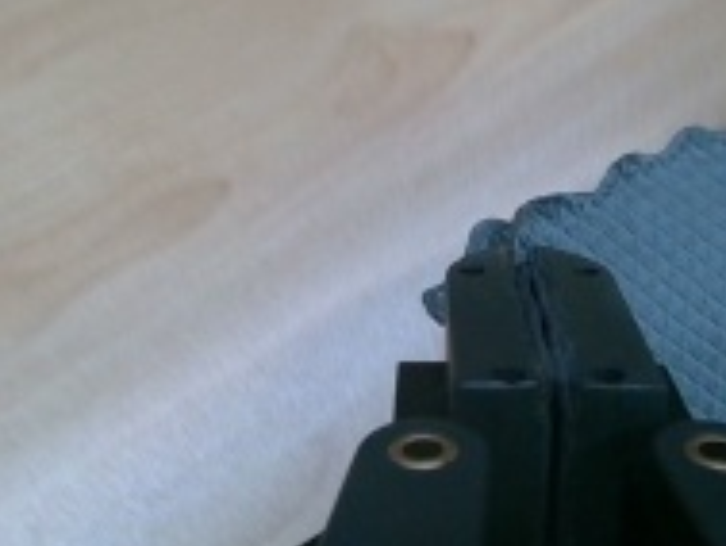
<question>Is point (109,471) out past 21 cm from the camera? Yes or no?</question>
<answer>no</answer>
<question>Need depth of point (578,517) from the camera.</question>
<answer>7.5 cm</answer>
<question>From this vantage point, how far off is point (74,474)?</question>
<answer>14.8 cm</answer>
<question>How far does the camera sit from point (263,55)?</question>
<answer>19.1 cm</answer>
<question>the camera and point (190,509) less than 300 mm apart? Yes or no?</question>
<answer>yes</answer>
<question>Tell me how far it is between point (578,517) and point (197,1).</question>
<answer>16.1 cm</answer>
